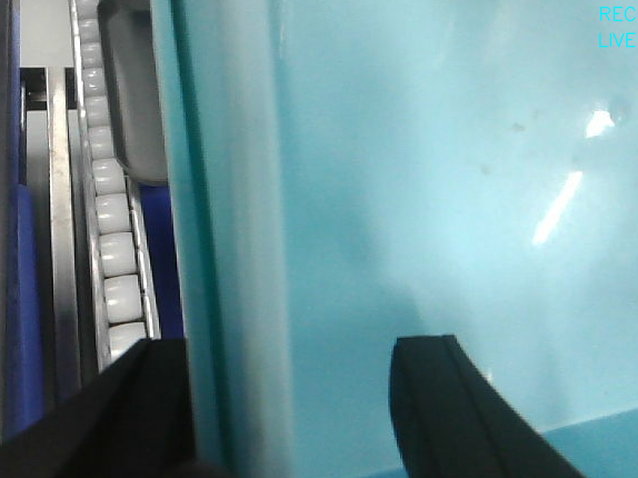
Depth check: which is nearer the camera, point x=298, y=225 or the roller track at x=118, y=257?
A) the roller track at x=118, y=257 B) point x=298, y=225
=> B) point x=298, y=225
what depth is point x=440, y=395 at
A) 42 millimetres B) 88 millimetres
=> B) 88 millimetres
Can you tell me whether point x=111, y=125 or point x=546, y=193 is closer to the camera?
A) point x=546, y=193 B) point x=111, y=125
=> A) point x=546, y=193
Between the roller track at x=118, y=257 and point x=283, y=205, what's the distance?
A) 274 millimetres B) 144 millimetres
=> A) 274 millimetres
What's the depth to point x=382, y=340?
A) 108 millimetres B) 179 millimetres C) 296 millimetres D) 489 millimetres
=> B) 179 millimetres
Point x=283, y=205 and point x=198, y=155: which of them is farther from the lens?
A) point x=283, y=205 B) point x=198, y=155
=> A) point x=283, y=205
